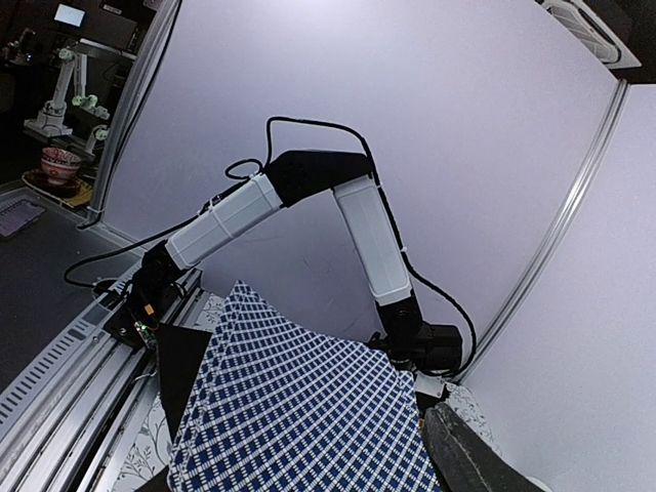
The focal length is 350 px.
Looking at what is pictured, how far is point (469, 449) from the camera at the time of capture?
0.065 m

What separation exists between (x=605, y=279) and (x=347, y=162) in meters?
0.601

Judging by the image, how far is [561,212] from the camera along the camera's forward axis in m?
0.742

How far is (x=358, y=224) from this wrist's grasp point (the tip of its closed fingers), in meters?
0.369

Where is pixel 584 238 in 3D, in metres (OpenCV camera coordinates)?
(0.597, -0.014, 0.669)

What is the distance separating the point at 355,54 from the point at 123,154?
0.542 meters

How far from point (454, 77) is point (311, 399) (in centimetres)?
72.8

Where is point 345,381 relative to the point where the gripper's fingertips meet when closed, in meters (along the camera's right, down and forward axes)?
(0.004, -0.007, 0.016)

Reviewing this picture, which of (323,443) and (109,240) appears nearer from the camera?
(323,443)

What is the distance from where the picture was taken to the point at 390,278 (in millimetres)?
463

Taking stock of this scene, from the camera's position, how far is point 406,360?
1.636 feet

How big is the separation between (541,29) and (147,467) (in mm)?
1075

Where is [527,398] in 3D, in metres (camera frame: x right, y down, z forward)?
(0.439, 0.342, 0.640)

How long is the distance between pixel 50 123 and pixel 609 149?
5.765 feet

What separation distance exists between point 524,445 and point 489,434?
10.1 cm

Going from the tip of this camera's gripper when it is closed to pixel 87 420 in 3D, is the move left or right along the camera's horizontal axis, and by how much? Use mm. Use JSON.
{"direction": "left", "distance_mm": 296}

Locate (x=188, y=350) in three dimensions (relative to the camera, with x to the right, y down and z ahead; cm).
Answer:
(-22.8, 17.0, 51.3)

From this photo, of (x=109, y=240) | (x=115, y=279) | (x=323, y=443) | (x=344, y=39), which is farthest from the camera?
(x=109, y=240)

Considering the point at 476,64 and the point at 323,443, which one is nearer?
the point at 323,443

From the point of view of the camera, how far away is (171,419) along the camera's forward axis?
15.31 inches

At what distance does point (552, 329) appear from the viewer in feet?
2.172

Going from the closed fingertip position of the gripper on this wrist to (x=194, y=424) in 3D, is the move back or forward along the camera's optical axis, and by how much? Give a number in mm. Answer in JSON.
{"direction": "back", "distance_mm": 26}

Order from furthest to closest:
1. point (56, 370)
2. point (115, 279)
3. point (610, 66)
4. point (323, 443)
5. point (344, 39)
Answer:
point (610, 66) > point (344, 39) > point (115, 279) > point (56, 370) > point (323, 443)

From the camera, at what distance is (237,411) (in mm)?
80

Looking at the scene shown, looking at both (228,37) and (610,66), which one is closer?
(228,37)

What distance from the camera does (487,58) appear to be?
2.070ft

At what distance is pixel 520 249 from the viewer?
0.778m
